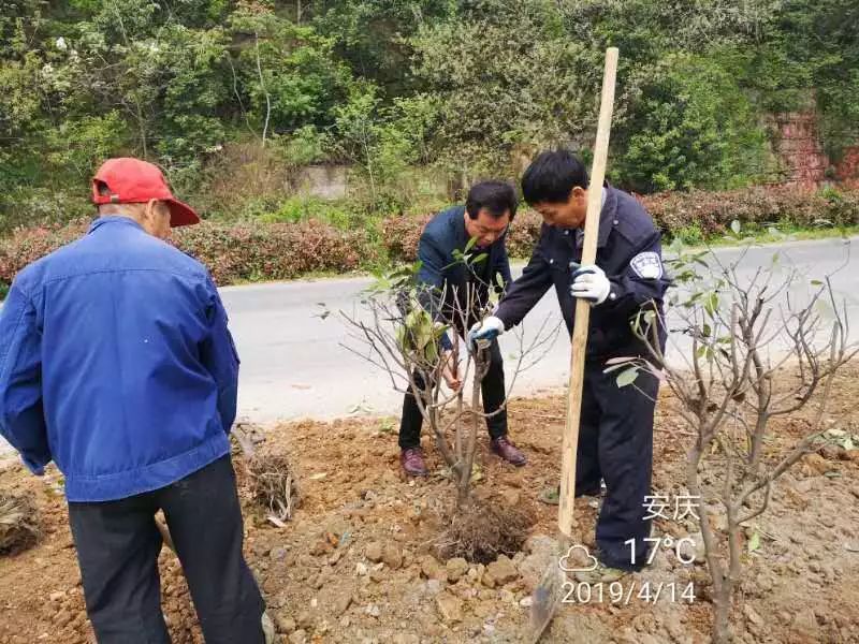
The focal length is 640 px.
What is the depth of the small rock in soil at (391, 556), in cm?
250.0
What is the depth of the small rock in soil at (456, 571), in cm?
240.6
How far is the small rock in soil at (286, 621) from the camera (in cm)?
222.7
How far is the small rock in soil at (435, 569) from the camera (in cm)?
243.0
